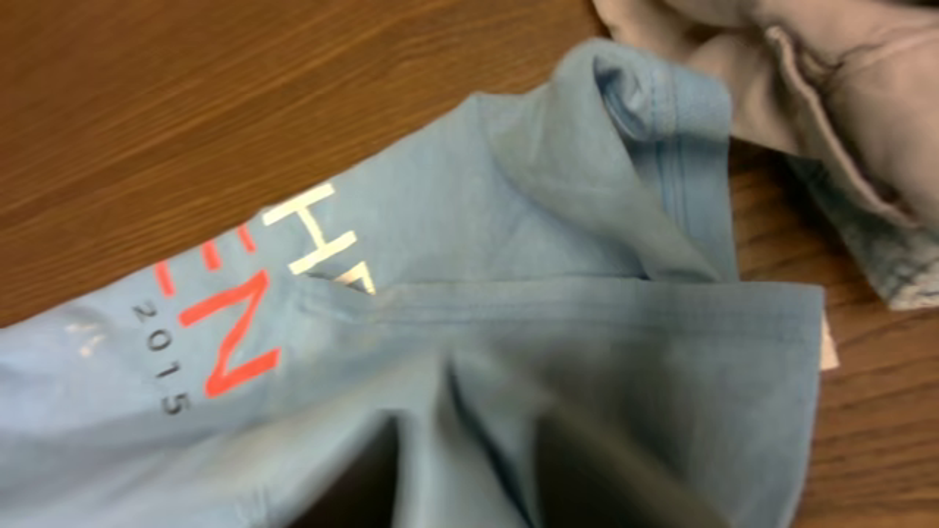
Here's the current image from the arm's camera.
Input: Side of the blue fabric @ (536,248) with respect to the end effector: left or right?
Output: Right.
Input: If the gripper moves 5 centimeters in the direction it points, is it still short of the blue fabric @ (536,248), or not? Yes or no?
Output: Yes.
